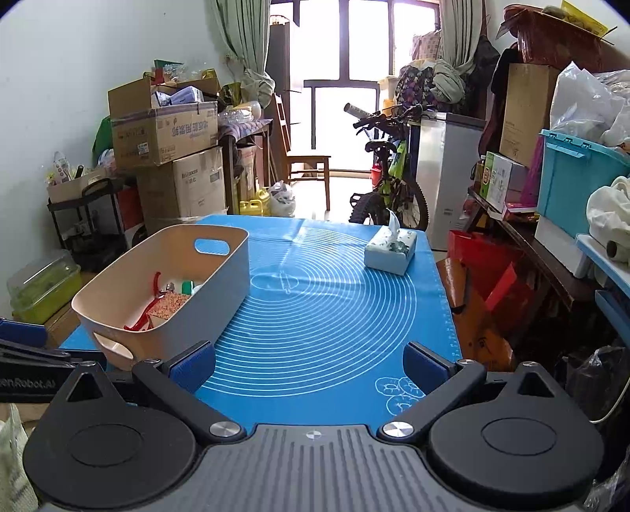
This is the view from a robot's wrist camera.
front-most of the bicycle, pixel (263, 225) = Pixel (263, 225)
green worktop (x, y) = Not in view
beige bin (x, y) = (221, 299)
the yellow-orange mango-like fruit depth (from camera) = Not in this picture
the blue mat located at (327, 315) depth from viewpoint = 495 mm
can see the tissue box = Yes
